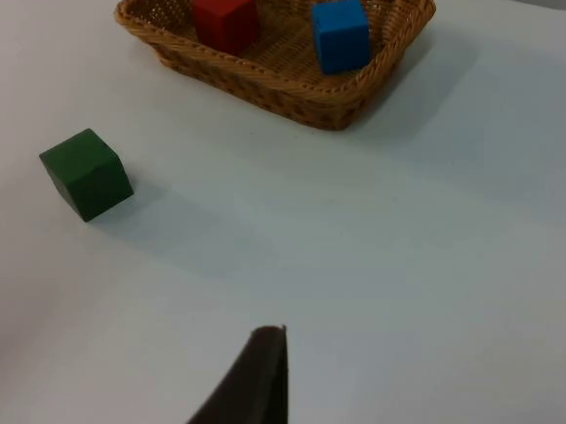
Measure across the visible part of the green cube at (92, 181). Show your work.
Real span ~ 6.6 cm
Endpoints: (69, 139), (107, 208)
Apparent span = sqrt((107 - 69)**2 + (208 - 139)**2) = 79 px
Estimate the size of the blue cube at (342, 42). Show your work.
Real span ~ 6.8 cm
Endpoints: (336, 1), (347, 69)
Apparent span = sqrt((347 - 336)**2 + (69 - 1)**2) = 69 px
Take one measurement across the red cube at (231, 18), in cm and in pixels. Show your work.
Real span ~ 6.7 cm
Endpoints: (195, 25), (257, 13)
Apparent span = sqrt((257 - 195)**2 + (25 - 13)**2) = 63 px
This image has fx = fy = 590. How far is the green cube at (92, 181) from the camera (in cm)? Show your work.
Distance = focal length * real span / apparent span = 590 * 6.6 / 79 = 49.3 cm
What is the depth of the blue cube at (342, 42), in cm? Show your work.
Distance = focal length * real span / apparent span = 590 * 6.8 / 69 = 58.1 cm
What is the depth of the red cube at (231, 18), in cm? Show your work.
Distance = focal length * real span / apparent span = 590 * 6.7 / 63 = 62.7 cm
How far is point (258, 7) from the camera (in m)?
0.70
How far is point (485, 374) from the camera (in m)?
0.41
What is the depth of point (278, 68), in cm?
62.6
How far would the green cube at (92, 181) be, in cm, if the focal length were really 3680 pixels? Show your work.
Distance = focal length * real span / apparent span = 3680 * 6.6 / 79 = 307.4 cm
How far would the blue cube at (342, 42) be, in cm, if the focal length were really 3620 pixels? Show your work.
Distance = focal length * real span / apparent span = 3620 * 6.8 / 69 = 356.8 cm
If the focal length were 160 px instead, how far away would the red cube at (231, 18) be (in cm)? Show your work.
Distance = focal length * real span / apparent span = 160 * 6.7 / 63 = 17.0 cm
